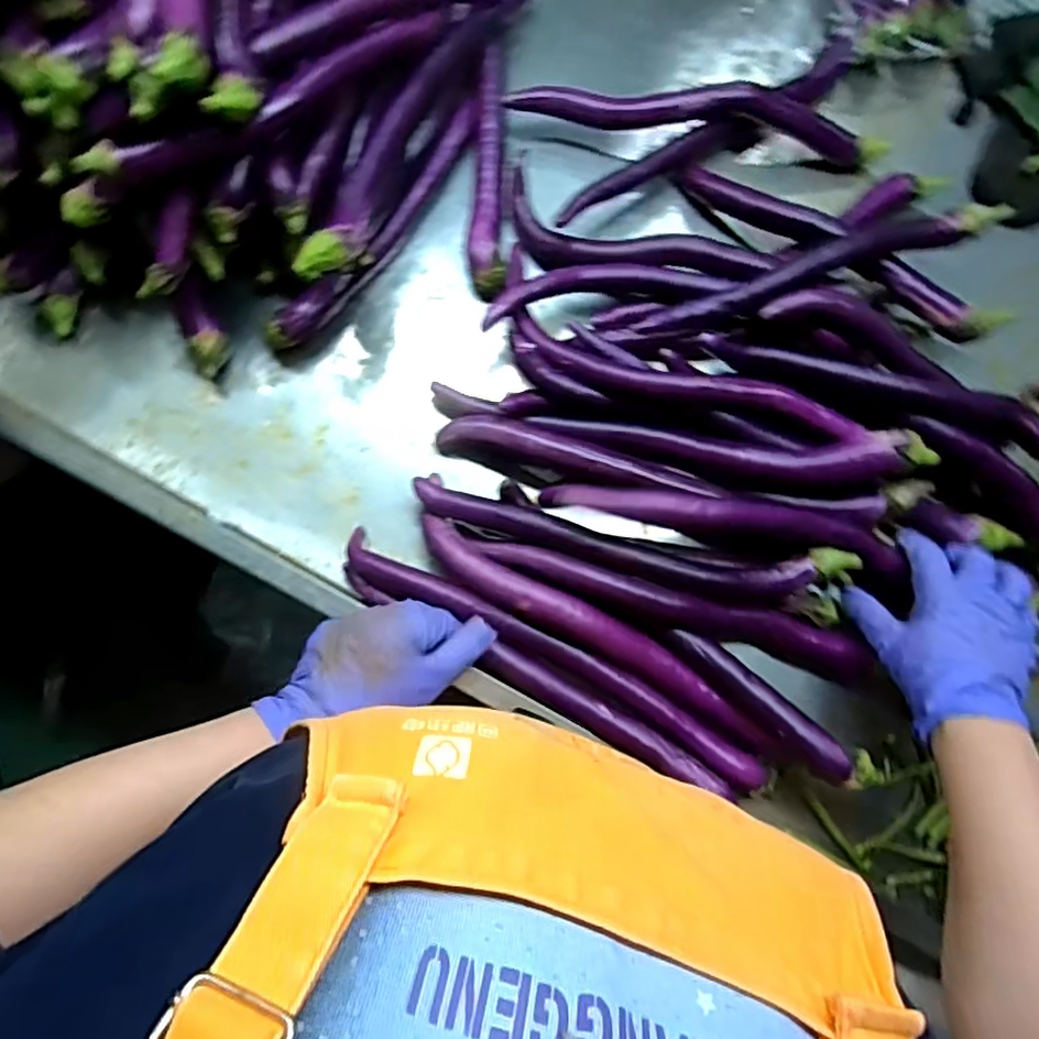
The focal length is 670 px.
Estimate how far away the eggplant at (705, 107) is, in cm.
59.9
